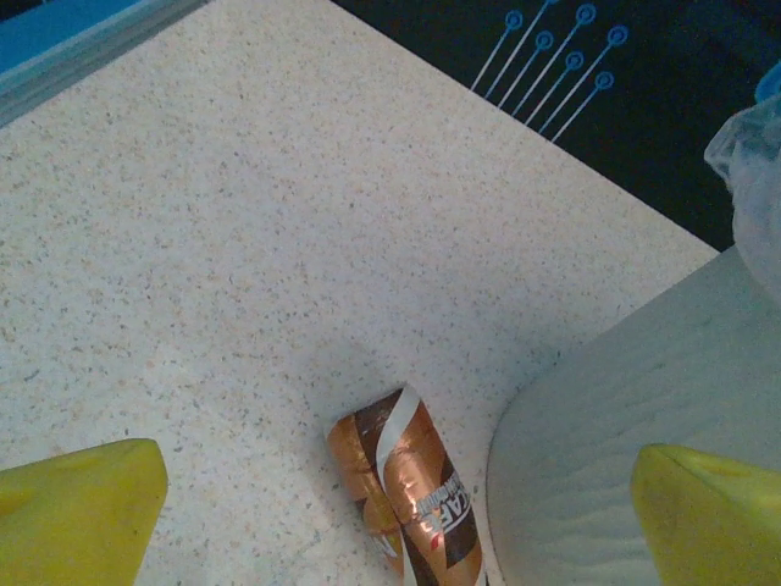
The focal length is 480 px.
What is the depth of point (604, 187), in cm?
54.0
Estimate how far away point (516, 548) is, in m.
0.28
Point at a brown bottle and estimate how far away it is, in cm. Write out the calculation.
Location: (409, 490)
Opposite edges: (363, 523), (458, 477)
Size in the image = sqrt((458 - 363)^2 + (523 - 477)^2) = 106 px
True size ≈ 5.5 cm
Depth = focal length * true size / size in the image = 480 * 5.5 / 106 = 24.9 cm
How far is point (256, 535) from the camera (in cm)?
25.5
